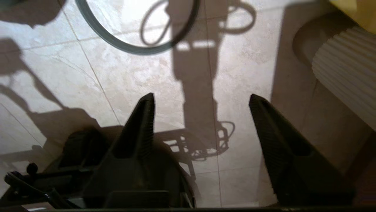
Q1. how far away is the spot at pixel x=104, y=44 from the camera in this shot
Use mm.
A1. 458 mm

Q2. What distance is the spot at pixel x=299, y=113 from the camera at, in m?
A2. 0.618 m

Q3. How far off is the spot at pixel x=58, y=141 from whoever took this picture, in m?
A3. 0.651 m

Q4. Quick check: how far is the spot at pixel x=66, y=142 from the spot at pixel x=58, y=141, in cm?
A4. 15.5 cm

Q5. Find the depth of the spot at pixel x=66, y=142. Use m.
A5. 0.538 m

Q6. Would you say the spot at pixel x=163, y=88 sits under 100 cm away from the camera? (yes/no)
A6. yes

